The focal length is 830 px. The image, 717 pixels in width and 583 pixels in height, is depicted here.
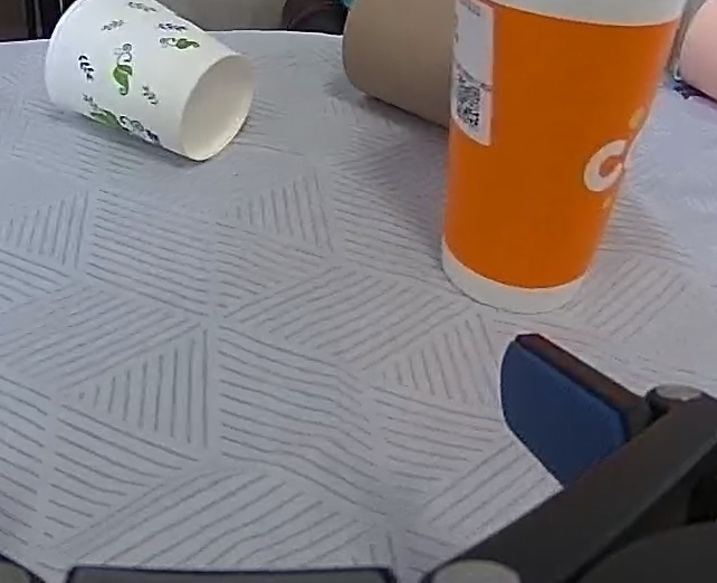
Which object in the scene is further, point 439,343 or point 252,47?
point 252,47

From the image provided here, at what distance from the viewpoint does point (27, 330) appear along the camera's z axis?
27.7 centimetres

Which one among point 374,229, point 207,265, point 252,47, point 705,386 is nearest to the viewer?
point 705,386

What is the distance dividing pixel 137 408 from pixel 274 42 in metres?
0.290

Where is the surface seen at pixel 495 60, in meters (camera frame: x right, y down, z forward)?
(0.044, -0.070, 0.252)

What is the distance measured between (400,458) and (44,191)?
0.198 metres

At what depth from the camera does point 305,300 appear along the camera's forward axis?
1.001ft

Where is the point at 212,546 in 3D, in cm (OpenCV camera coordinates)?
(-3.8, 7.1, 22.0)

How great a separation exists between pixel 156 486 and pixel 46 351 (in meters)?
0.070

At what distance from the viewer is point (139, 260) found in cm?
31.4

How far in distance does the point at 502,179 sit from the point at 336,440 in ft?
0.333

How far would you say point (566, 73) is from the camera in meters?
0.245

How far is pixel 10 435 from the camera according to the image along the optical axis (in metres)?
0.240

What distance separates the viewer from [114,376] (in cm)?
26.6

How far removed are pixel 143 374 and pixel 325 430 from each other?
0.063m

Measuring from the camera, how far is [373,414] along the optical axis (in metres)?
0.267

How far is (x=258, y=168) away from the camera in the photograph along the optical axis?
1.217ft

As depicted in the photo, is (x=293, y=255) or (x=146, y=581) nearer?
(x=146, y=581)

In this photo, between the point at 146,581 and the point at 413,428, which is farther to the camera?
the point at 413,428

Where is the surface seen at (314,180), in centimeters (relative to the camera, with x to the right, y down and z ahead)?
(-1.9, -4.9, 36.8)

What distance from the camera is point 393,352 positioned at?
29.0cm

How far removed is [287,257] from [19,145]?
15.0 cm

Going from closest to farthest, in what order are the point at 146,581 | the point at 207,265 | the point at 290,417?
1. the point at 146,581
2. the point at 290,417
3. the point at 207,265
